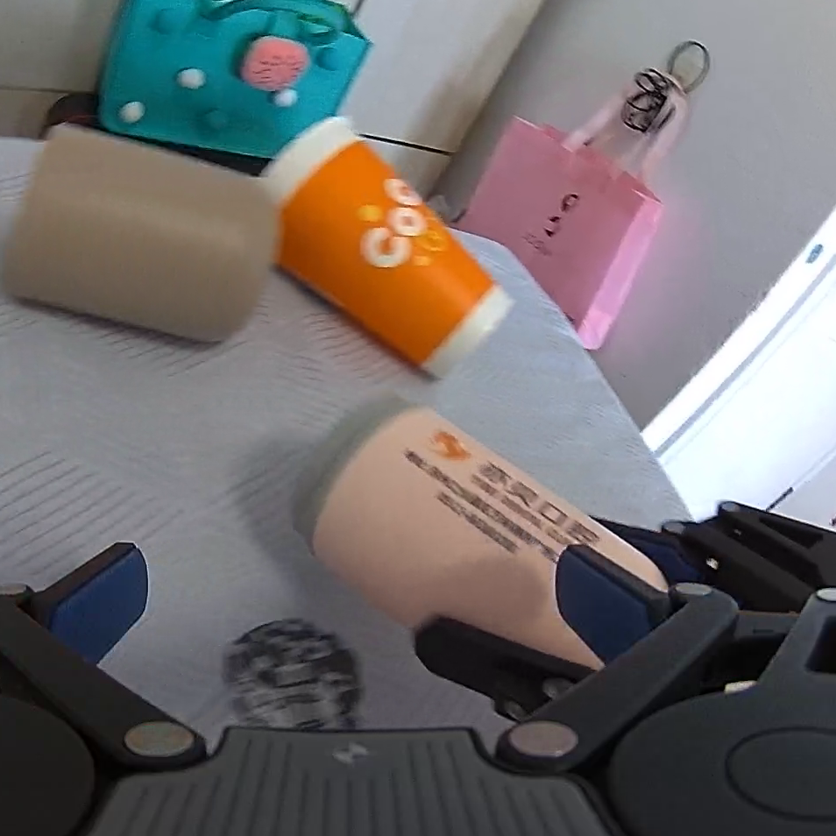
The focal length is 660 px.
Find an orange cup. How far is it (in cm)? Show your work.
Location: (360, 237)
Opposite edges: (277, 156), (470, 352)
Span in the image = √((470 − 277)² + (352 − 156)²) = 275 px
True span ≈ 13.8 cm
Depth = focal length × true span / span in the image = 660 × 13.8 / 275 = 33.1 cm
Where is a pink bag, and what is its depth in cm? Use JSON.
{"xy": [579, 214], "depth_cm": 89.8}
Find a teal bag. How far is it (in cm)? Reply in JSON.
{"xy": [223, 60], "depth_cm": 66.4}
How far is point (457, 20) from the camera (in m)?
0.964
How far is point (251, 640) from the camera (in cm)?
20.6
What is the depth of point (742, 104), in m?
0.723
